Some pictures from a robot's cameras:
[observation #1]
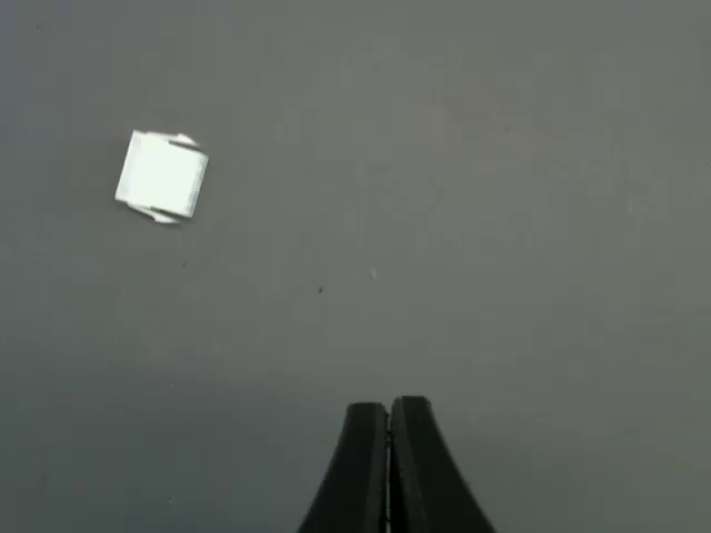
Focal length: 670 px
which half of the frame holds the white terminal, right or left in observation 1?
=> left
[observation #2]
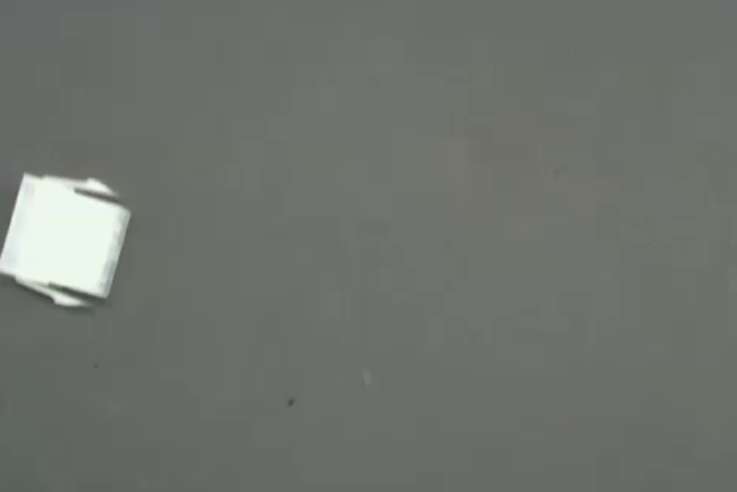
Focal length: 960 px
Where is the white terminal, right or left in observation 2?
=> left
